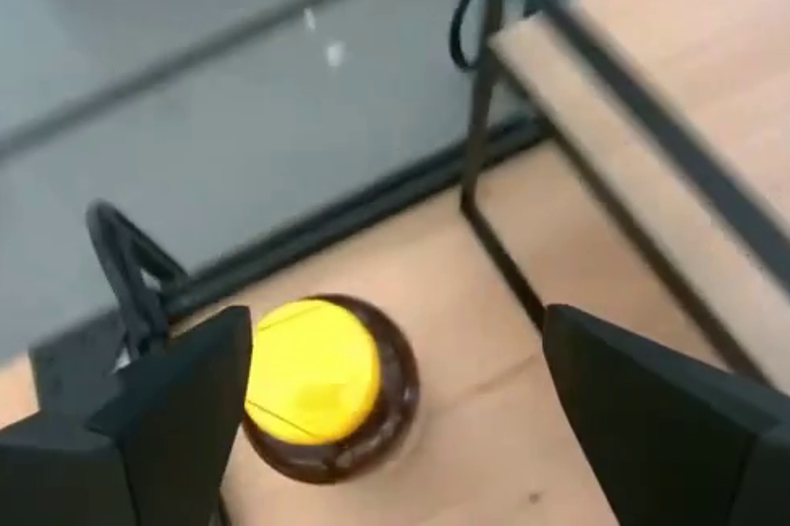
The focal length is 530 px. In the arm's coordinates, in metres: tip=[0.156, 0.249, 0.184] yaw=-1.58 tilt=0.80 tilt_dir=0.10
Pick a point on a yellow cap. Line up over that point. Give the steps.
Yellow cap: at (314, 384)
Going straight down, the gripper lands at: (411, 398)
Offset right in the image ≈ -0.029 m
Offset up in the image ≈ 0.001 m
Image right, in the arm's axes = (cos(yaw), sin(yaw)) = (cos(-1.58), sin(-1.58)) = (-0.009, -1.000)
Image up, in the arm's axes = (-sin(yaw), cos(yaw)) = (1.000, -0.009)
Move = offset right × image right + offset up × image up = -0.029 × (-0.009, -1.000) + 0.001 × (1.000, -0.009) = (0.001, 0.029) m
New position = tip + move = (0.156, 0.249) + (0.001, 0.029) = (0.157, 0.278) m
Distance to move = √(0.001² + 0.029²) = 0.029 m
Lined up before the move (within 0.02 m)? 0.029 ≥ 0.02, so no
